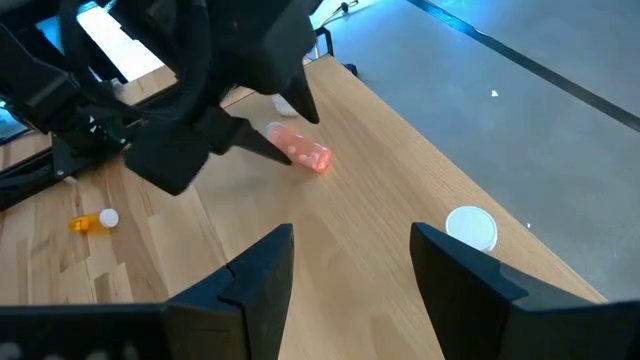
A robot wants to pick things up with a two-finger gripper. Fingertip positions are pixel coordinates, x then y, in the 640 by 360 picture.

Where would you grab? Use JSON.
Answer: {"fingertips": [[97, 238], [122, 201]]}

